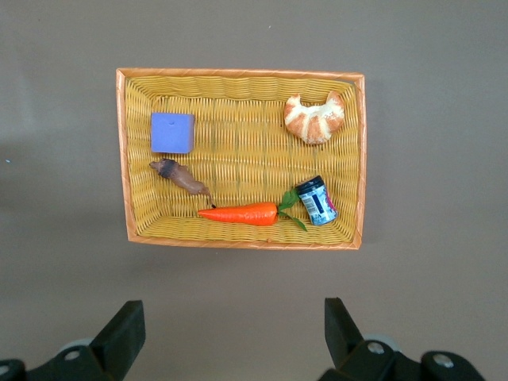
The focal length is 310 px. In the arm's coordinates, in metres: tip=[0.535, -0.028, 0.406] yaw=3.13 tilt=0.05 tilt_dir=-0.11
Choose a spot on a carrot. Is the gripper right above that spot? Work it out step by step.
Carrot: at (259, 213)
Going straight down, the gripper lands at: (258, 199)
Offset right in the picture: about 0.004 m
Offset up in the picture: about -0.020 m
Picture right, in the arm's axes = (cos(yaw), sin(yaw)) = (cos(3.13), sin(3.13)) = (-1.000, 0.012)
Picture up, in the arm's axes = (-sin(yaw), cos(yaw)) = (-0.012, -1.000)
Move = offset right * picture right + offset up * picture up = 0.004 * (-1.000, 0.012) + (-0.020) * (-0.012, -1.000) = (-0.004, 0.020) m
Goal = tip + move = (0.535, -0.028) + (-0.004, 0.020) = (0.531, -0.008) m
Distance to move = sqrt((-0.004)^2 + 0.020^2) = 0.02040 m
Lined up (within 0.02 m)? 0.02040 >= 0.02, so no
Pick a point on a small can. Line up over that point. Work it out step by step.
Small can: at (311, 190)
Going straight down, the gripper lands at: (258, 199)
Offset right in the picture: about 0.091 m
Offset up in the picture: about 0.021 m
Picture right, in the arm's axes = (cos(yaw), sin(yaw)) = (cos(3.13), sin(3.13)) = (-1.000, 0.012)
Picture up, in the arm's axes = (-sin(yaw), cos(yaw)) = (-0.012, -1.000)
Move = offset right * picture right + offset up * picture up = 0.091 * (-1.000, 0.012) + 0.021 * (-0.012, -1.000) = (-0.091, -0.020) m
Goal = tip + move = (0.535, -0.028) + (-0.091, -0.020) = (0.444, -0.048) m
Distance to move = sqrt((-0.091)^2 + (-0.020)^2) = 0.093 m
Lined up before moving (within 0.02 m)? 0.093 >= 0.02, so no
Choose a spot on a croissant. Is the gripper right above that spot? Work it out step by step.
Croissant: at (314, 123)
Going straight down, the gripper lands at: (258, 199)
Offset right in the picture: about 0.093 m
Offset up in the picture: about 0.131 m
Picture right, in the arm's axes = (cos(yaw), sin(yaw)) = (cos(3.13), sin(3.13)) = (-1.000, 0.012)
Picture up, in the arm's axes = (-sin(yaw), cos(yaw)) = (-0.012, -1.000)
Move = offset right * picture right + offset up * picture up = 0.093 * (-1.000, 0.012) + 0.131 * (-0.012, -1.000) = (-0.095, -0.130) m
Goal = tip + move = (0.535, -0.028) + (-0.095, -0.130) = (0.440, -0.158) m
Distance to move = sqrt((-0.095)^2 + (-0.130)^2) = 0.161 m
Lined up (within 0.02 m)? 0.161 >= 0.02, so no
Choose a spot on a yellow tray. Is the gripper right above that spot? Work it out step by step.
Yellow tray: at (246, 156)
Going straight down, the gripper lands at: (258, 199)
Offset right in the picture: about -0.020 m
Offset up in the picture: about 0.079 m
Picture right, in the arm's axes = (cos(yaw), sin(yaw)) = (cos(3.13), sin(3.13)) = (-1.000, 0.012)
Picture up, in the arm's axes = (-sin(yaw), cos(yaw)) = (-0.012, -1.000)
Move = offset right * picture right + offset up * picture up = -0.020 * (-1.000, 0.012) + 0.079 * (-0.012, -1.000) = (0.019, -0.079) m
Goal = tip + move = (0.535, -0.028) + (0.019, -0.079) = (0.554, -0.107) m
Distance to move = sqrt(0.019^2 + (-0.079)^2) = 0.081 m
Lined up (within 0.02 m)? 0.081 >= 0.02, so no
